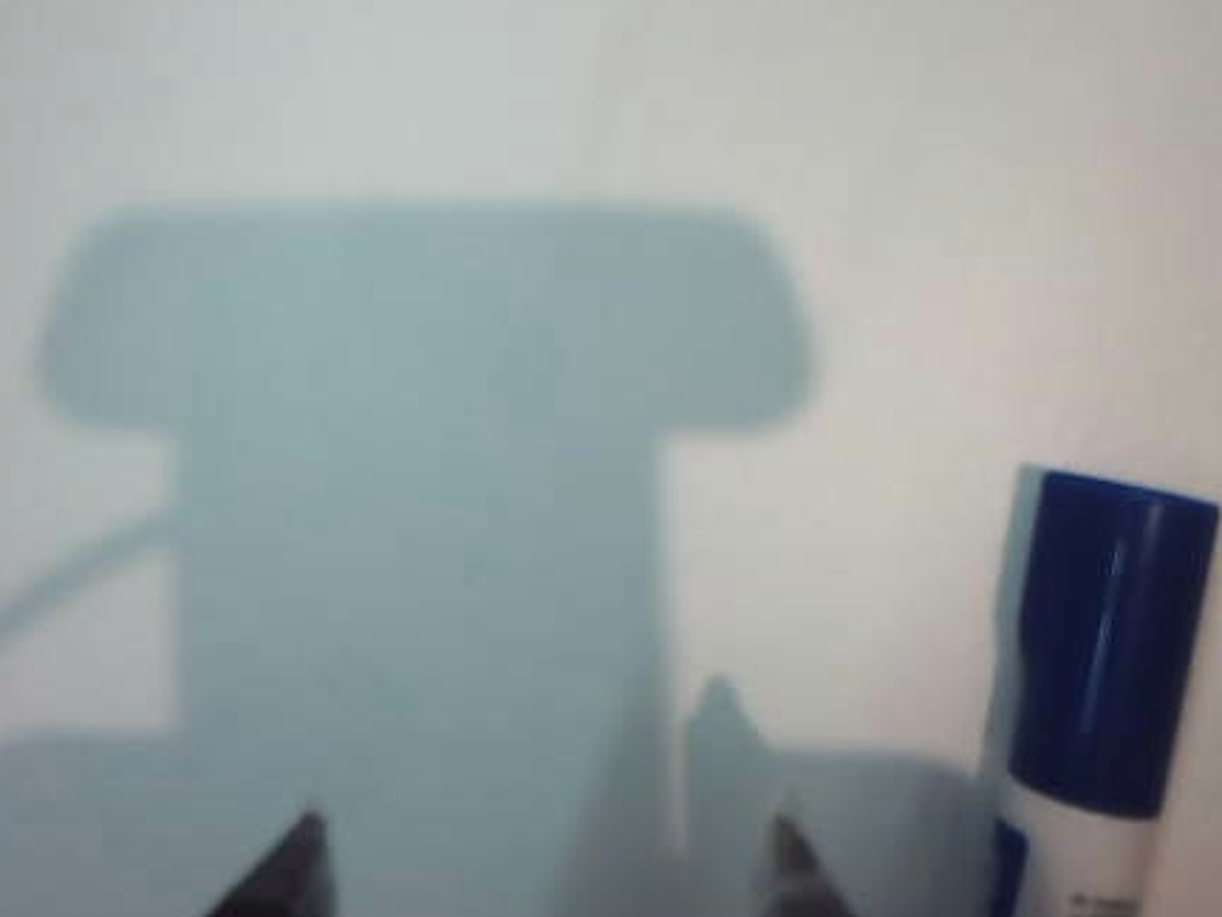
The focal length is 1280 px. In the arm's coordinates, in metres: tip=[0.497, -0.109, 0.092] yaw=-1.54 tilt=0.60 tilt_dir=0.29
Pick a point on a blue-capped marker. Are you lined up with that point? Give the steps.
Blue-capped marker: pixel (1118, 553)
Going straight down, the gripper lands at: (657, 727)
Offset right in the picture ≈ 0.047 m
Offset up in the picture ≈ 0.022 m
Picture right, in the arm's axes = (cos(yaw), sin(yaw)) = (cos(-1.54), sin(-1.54)) = (0.031, -1.000)
Picture up, in the arm's axes = (-sin(yaw), cos(yaw)) = (1.000, 0.031)
Move = offset right * picture right + offset up * picture up = 0.047 * (0.031, -1.000) + 0.022 * (1.000, 0.031) = (0.023, -0.046) m
Target = tip + move = (0.497, -0.109) + (0.023, -0.046) = (0.520, -0.155) m
Distance to move = sqrt(0.023^2 + (-0.046)^2) = 0.051 m
Lined up (within 0.02 m)? 0.051 >= 0.02, so no
